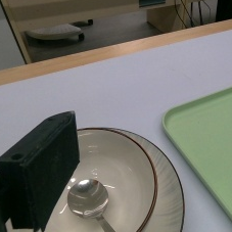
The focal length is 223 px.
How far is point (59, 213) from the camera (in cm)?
20.0
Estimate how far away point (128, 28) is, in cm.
200.0
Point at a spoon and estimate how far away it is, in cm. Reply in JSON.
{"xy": [87, 197], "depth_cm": 20.3}
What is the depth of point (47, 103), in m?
0.349
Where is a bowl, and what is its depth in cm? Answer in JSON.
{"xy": [121, 164], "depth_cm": 21.0}
